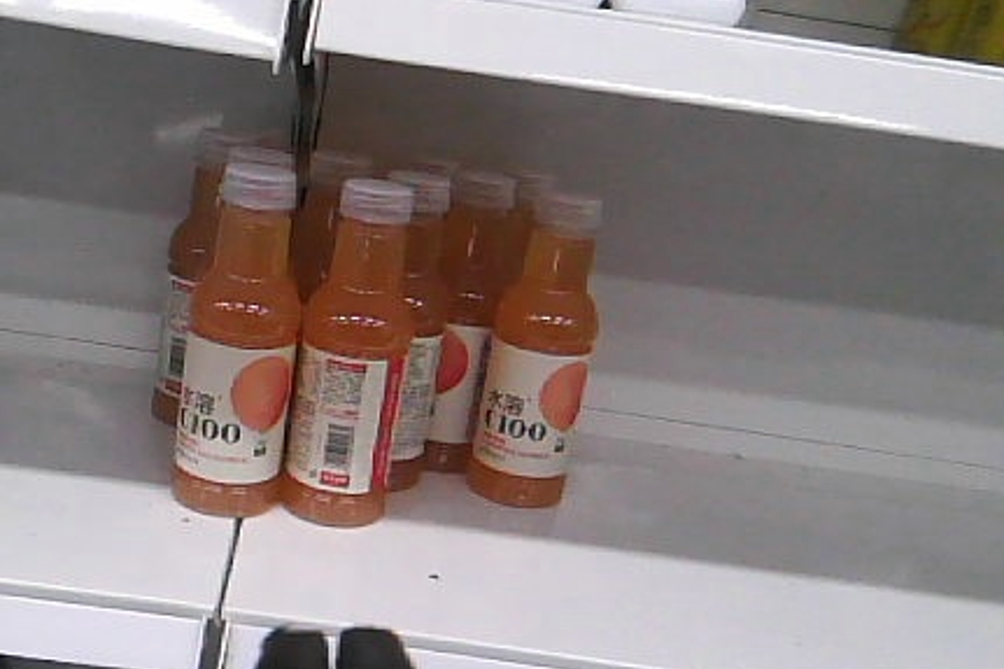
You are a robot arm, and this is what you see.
[request] Is the strip of image to the left of the peach drink bottle at (245,304) narrower than the strip to its right?
[reply] Yes
[request] Would rotating the camera to the left push the peach drink bottle at (245,304) further from the centre of view?
[reply] No
